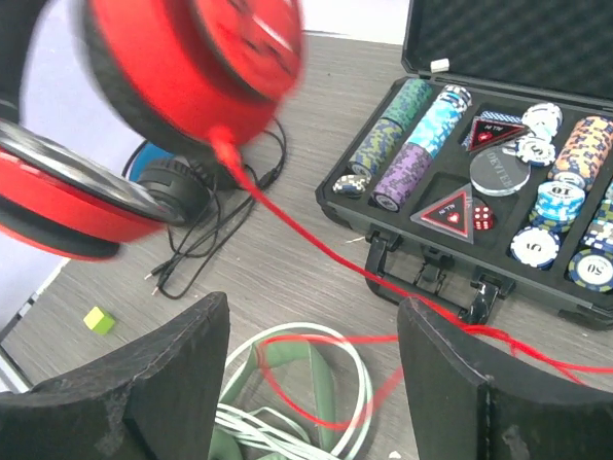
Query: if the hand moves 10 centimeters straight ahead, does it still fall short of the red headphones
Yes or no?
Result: No
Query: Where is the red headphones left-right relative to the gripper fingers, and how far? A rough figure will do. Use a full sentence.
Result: The left-right offset of the red headphones with respect to the end effector is 4 centimeters left.
